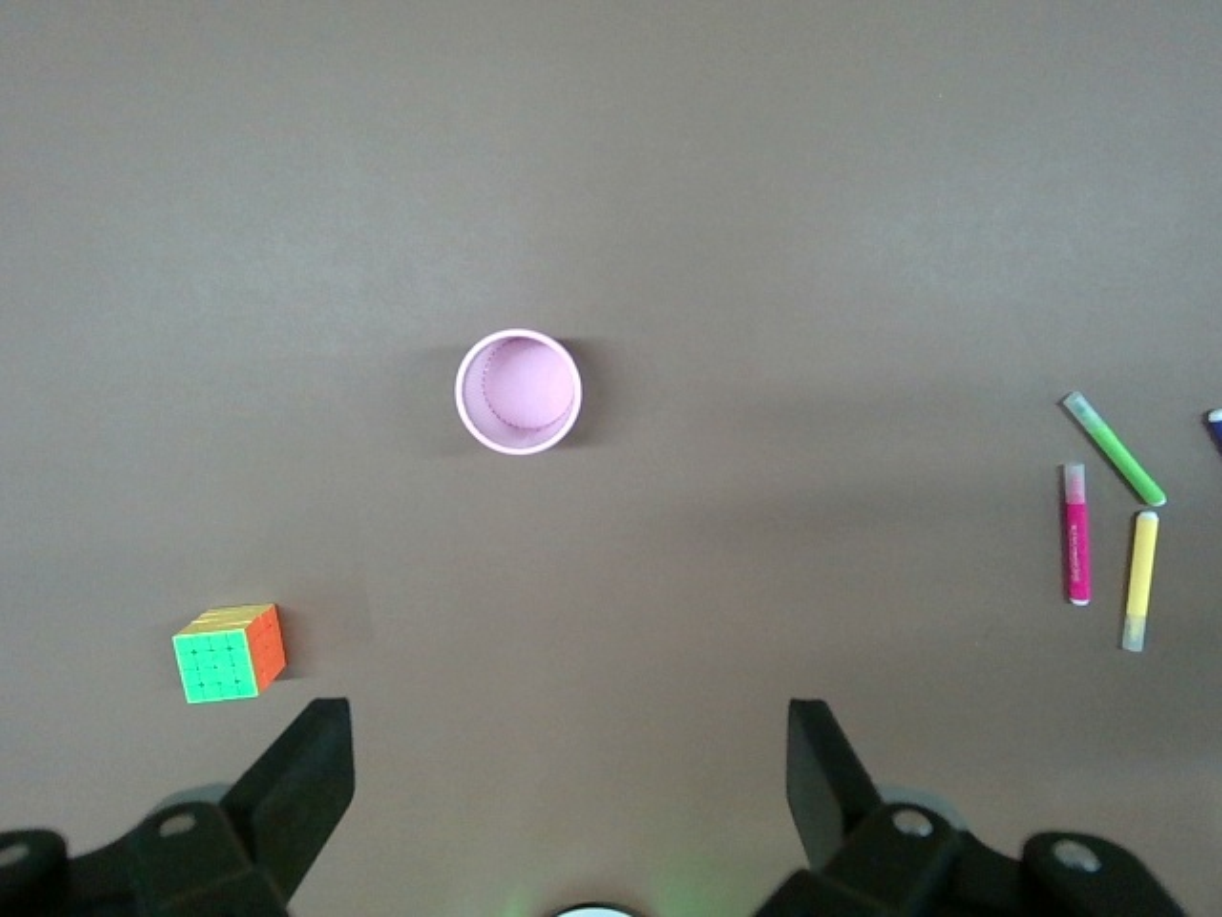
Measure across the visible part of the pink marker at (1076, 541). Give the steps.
Real size ≈ 13.0 cm
Endpoints: (1074, 464), (1079, 604)
Apparent size = √((1079 − 1074)² + (604 − 464)²) = 140 px
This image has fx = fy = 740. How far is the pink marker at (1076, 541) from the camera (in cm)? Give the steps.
Depth = focal length × real size ÷ apparent size = 740 × 13.0 ÷ 140 = 68.7 cm
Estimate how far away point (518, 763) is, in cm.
68.8
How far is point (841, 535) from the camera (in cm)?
66.2
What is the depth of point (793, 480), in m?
0.65
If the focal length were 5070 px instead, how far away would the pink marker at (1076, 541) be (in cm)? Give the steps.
Depth = focal length × real size ÷ apparent size = 5070 × 13.0 ÷ 140 = 470.8 cm
